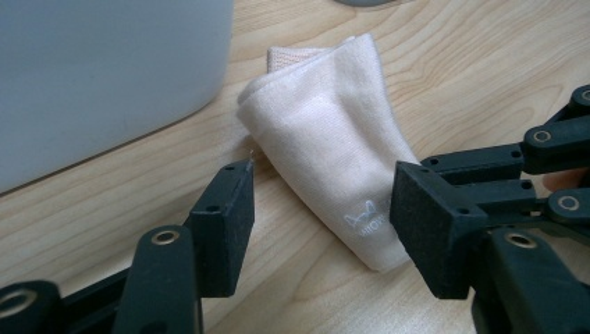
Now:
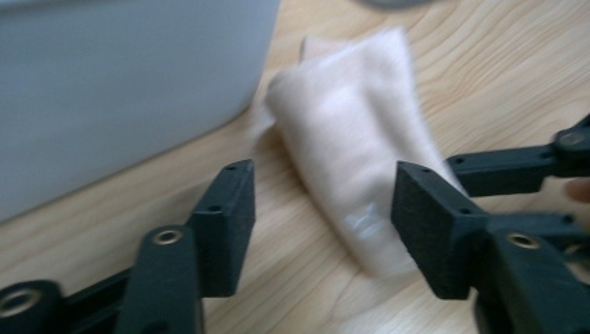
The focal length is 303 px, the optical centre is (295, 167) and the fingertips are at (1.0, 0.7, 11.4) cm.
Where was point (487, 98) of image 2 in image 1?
[457, 87]
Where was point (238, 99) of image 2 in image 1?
[202, 94]
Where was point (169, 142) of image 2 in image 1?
[134, 134]
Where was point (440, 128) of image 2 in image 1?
[409, 116]
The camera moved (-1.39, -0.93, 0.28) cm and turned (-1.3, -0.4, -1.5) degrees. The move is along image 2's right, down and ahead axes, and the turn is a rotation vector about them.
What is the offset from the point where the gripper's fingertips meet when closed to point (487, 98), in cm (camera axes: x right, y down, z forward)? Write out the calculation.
Same point in image 1: (457, 87)
Lens distortion: small
With the camera's turn undone = (457, 87) rotated by (1.3, 0.4, 1.5) degrees = (463, 84)
Shift in x = 463 - 487 = -24 px
Pixels from centre = 463 - 295 = 168 px
Depth = (focal length * move right - pixels from centre * move ahead) / shift = (303 * (-1.39) - 168 * 0.28) / (-24) = (-421.17 - 47.04) / (-24) = -468.21 / (-24) = 19.5 cm
Right of the camera ~ 12.5 cm
Down from the camera ~ -4.5 cm
From the fingertips = (right, down, depth) - fingertips = (12.5, -4.5, 19.5) - (1.0, 0.7, 11.4) = (11.5, -5.2, 8.1) cm
Would the fingertips close on that exact spot? no
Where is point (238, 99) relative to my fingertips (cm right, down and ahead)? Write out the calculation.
Same point in image 1: (202, 94)
Lens distortion: small
With the camera's turn undone = (202, 94) rotated by (1.3, 0.4, 1.5) degrees = (206, 84)
Shift in x = 206 - 238 = -32 px
Pixels from centre = 206 - 295 = -89 px
Depth = (focal length * move right - pixels from centre * move ahead) / shift = (303 * (-1.39) - (-89) * 0.28) / (-32) = (-421.17 - (-24.92)) / (-32) = -396.25 / (-32) = 12.4 cm
Right of the camera = (x - centre x) * depth / focal length = (238 - 295) * 12.4 / 303 = -2.3 cm
Down from the camera = (y - centre y) * depth / focal length = (99 - 167) * 12.4 / 303 = -2.8 cm
From the fingertips = (right, down, depth) - fingertips = (-2.3, -2.8, 12.4) - (1.0, 0.7, 11.4) = (-3.3, -3.5, 1.0) cm
Would the fingertips close on that exact spot? no
